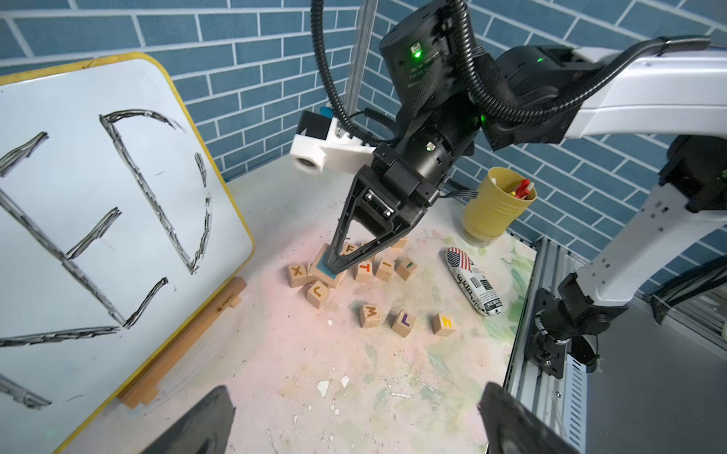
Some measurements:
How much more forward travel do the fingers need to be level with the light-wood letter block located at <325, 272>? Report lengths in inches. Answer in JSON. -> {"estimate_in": 5.2}
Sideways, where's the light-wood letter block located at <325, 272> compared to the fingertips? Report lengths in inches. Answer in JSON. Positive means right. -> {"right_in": -1.1}
